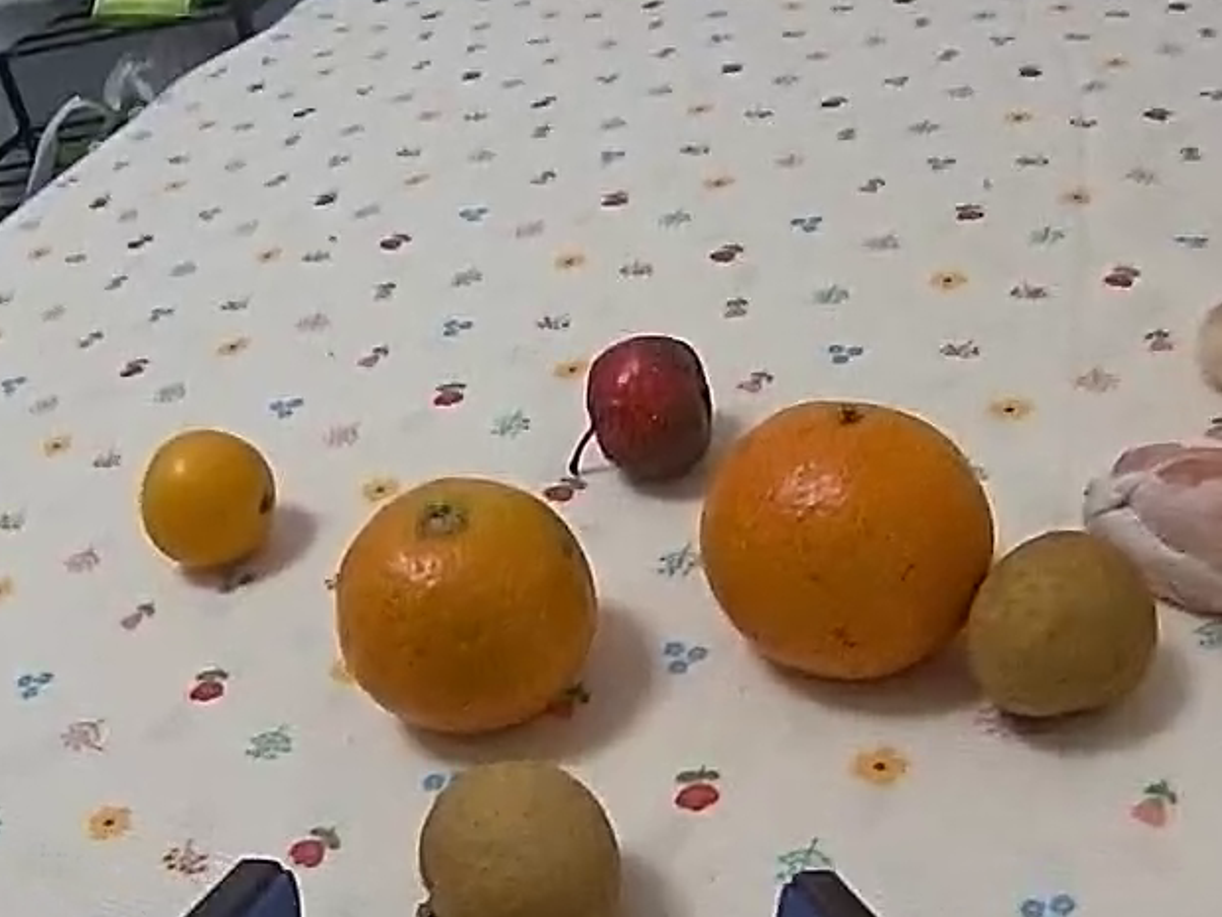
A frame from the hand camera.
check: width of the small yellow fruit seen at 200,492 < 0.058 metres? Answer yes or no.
Yes.
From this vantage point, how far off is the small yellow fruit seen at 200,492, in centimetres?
26.5
